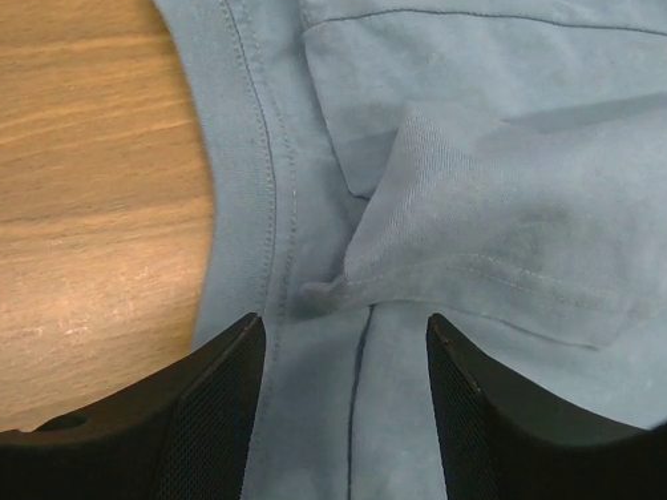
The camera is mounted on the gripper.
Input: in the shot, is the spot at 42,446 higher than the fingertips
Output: No.
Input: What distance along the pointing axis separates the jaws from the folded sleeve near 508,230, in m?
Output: The along-axis distance from the fingertips to the folded sleeve near 508,230 works out to 0.028 m.
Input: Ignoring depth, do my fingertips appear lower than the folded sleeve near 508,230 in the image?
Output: Yes.
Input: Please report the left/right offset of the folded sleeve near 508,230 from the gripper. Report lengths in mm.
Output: The side-to-side move that centers the gripper on the folded sleeve near 508,230 is 50 mm to the right.
